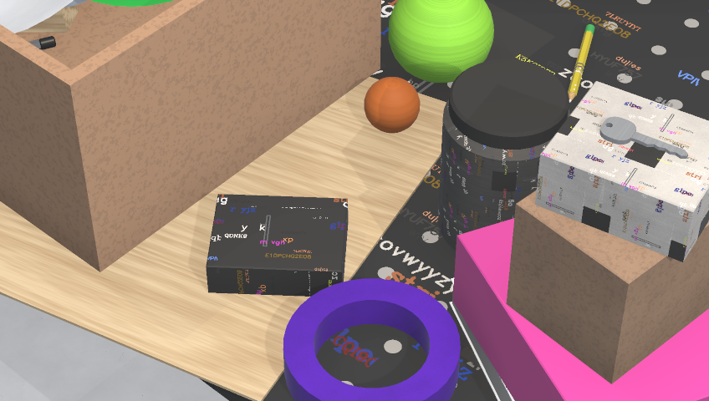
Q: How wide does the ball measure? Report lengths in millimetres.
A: 42 mm
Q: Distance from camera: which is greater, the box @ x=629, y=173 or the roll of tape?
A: The roll of tape
